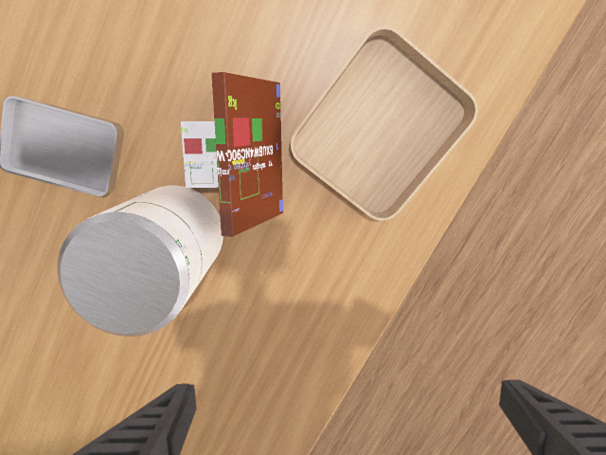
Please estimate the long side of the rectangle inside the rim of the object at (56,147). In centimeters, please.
about 8 centimetres

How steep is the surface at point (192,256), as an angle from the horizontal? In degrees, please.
about 90 degrees

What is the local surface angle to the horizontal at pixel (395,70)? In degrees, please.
about 0 degrees

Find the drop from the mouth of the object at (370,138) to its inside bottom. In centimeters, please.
about 2 centimetres

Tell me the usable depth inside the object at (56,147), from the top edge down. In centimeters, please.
about 1 centimetre

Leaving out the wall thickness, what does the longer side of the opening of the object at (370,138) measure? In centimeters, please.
about 11 centimetres

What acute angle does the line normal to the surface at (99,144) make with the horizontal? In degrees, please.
about 90 degrees

